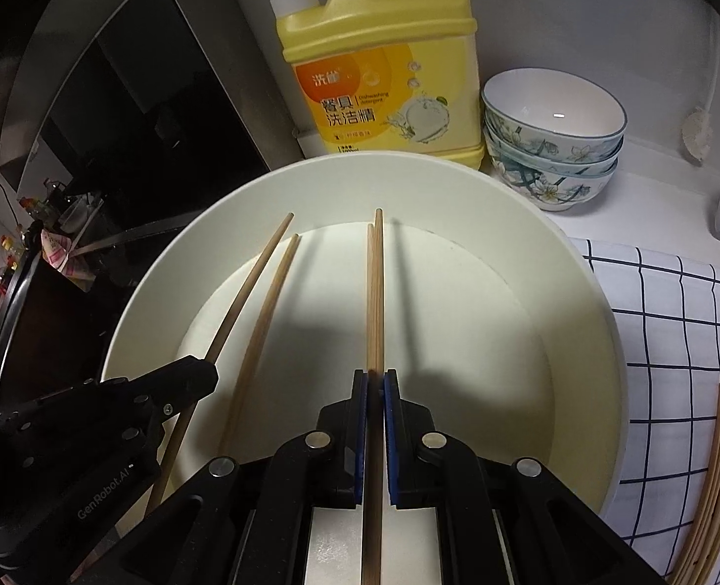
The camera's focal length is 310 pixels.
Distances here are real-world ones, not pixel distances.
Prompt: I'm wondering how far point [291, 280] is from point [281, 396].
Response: 8.3 cm

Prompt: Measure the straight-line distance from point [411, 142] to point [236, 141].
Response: 16.7 cm

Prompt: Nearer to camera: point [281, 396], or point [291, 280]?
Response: Point [281, 396]

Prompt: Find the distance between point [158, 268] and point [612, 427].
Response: 27.4 cm

